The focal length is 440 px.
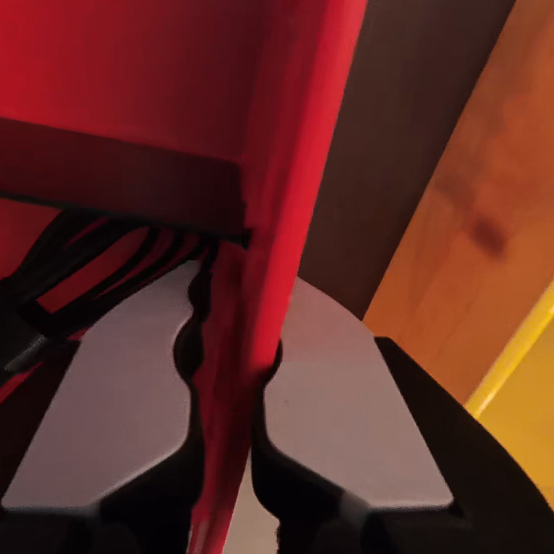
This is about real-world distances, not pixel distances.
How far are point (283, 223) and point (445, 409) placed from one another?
44mm

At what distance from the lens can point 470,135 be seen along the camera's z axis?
0.15 m

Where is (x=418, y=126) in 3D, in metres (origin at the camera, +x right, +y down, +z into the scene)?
(0.049, -0.054, 0.168)

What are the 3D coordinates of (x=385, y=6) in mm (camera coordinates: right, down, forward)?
(34, -87, 151)

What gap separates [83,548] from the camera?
0.193ft

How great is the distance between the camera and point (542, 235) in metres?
0.09

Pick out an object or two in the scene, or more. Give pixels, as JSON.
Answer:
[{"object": "bundled black cable", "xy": [1, 330]}, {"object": "red bin", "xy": [303, 51]}]

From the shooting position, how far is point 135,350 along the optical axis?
90 mm

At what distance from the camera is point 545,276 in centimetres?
8.4

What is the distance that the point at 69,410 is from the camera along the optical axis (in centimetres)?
7.4

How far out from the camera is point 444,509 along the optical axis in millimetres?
65

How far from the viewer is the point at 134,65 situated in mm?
151
